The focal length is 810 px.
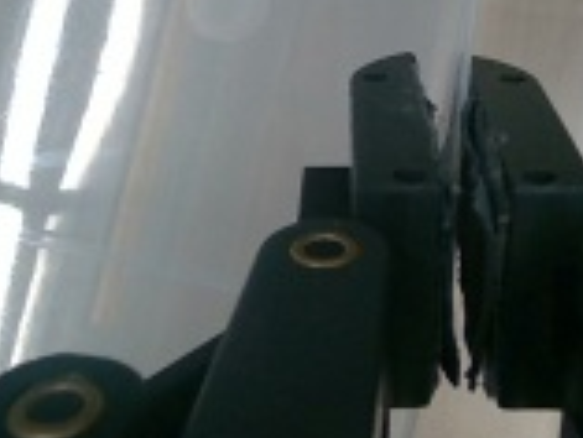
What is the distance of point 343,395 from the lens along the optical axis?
6.2cm

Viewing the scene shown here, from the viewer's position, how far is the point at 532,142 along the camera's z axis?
0.303 ft

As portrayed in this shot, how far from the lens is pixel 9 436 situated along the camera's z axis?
0.063 metres

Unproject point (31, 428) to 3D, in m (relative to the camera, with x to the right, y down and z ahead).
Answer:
(-0.019, 0.015, 0.064)

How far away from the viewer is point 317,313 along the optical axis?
0.071 m

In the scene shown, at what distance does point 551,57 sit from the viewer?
29.3cm

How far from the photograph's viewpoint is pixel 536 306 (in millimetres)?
86

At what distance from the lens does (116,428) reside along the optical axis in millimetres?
63

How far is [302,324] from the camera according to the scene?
7.0cm

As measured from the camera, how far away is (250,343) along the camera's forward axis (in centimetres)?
6.9
